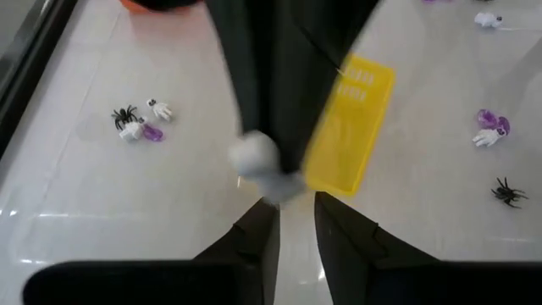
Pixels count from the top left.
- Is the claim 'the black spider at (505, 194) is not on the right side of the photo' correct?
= no
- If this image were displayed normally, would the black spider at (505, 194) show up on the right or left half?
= right
